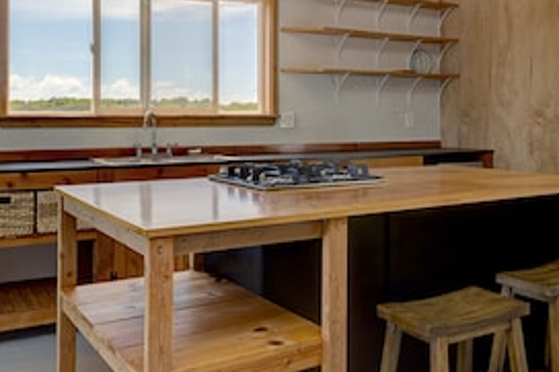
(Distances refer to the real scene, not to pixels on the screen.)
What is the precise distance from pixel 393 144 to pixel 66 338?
3.44 meters

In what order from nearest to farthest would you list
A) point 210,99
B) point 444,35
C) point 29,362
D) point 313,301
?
point 313,301 → point 29,362 → point 210,99 → point 444,35

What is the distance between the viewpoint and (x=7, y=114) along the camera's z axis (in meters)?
3.78

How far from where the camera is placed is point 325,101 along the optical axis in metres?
4.92

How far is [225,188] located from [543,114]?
315 cm

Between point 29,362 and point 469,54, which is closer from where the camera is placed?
point 29,362

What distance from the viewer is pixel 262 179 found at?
2.33 meters

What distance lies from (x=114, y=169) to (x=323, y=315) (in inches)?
75.5

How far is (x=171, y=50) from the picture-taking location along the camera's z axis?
14.3ft

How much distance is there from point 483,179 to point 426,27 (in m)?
2.95

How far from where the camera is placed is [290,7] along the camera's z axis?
4693mm

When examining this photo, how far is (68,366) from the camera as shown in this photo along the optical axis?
2486 mm

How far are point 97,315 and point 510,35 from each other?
388 centimetres

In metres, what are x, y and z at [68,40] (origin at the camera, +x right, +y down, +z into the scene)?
(-1.33, -0.93, 4.00)

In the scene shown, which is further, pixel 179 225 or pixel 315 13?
pixel 315 13

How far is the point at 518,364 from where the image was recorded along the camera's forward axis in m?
2.00

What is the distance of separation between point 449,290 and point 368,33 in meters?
2.64

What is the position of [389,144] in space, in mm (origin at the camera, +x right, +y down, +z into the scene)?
(912, -354, 5258)

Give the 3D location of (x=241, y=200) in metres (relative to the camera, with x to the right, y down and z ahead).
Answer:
(-0.12, 0.04, 2.06)

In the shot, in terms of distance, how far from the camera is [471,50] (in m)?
5.14

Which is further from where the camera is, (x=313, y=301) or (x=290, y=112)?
(x=290, y=112)

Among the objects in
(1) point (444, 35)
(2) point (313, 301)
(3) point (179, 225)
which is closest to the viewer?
(3) point (179, 225)

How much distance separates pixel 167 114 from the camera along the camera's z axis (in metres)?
4.31
